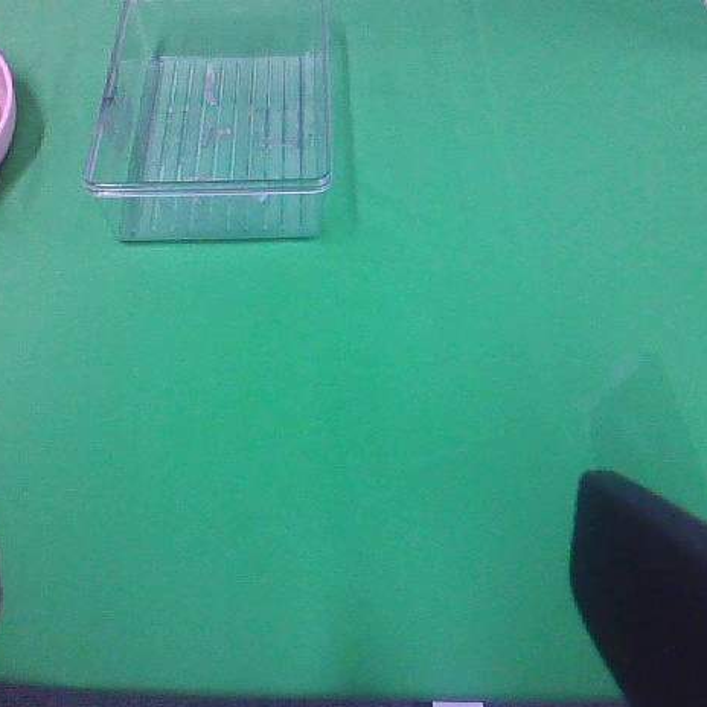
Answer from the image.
Aim at the tray at column 214, row 130 image vertical direction: up
required lateral move for the tray at column 214, row 130: left
